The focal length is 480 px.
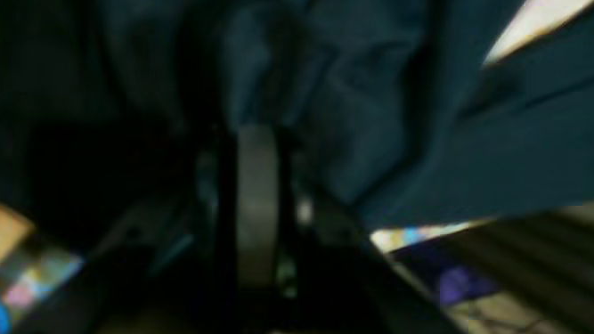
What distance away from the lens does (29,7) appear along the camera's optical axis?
150 mm

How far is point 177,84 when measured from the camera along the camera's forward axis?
0.483 ft

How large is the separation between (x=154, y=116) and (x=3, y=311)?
9.9 cm

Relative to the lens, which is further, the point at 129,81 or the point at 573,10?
the point at 573,10

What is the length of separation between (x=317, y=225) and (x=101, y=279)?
3.9 centimetres

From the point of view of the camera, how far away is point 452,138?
0.571 ft

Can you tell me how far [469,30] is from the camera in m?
0.165

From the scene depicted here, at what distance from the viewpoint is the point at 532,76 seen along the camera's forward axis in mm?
179

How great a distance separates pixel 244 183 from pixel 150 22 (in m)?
0.072

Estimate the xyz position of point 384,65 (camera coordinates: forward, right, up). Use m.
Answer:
(0.162, 0.028, 0.033)

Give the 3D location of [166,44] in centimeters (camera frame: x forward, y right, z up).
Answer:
(14.6, -4.0, 3.7)

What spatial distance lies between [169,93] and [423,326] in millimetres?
107

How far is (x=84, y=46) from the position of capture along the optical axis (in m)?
0.143

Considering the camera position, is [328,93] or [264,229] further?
[328,93]

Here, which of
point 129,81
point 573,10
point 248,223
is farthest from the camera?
point 573,10

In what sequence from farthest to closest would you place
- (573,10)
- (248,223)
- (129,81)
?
(573,10) > (129,81) > (248,223)

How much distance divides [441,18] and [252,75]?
6.5 cm

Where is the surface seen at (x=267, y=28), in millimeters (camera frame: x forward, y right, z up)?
(146, -9, 41)

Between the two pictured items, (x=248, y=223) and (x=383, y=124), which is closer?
(x=248, y=223)

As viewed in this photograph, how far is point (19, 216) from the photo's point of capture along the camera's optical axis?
0.162 metres

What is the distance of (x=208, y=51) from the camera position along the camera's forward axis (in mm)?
142

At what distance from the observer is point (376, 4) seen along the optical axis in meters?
0.158

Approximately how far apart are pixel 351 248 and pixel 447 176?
10.3 cm
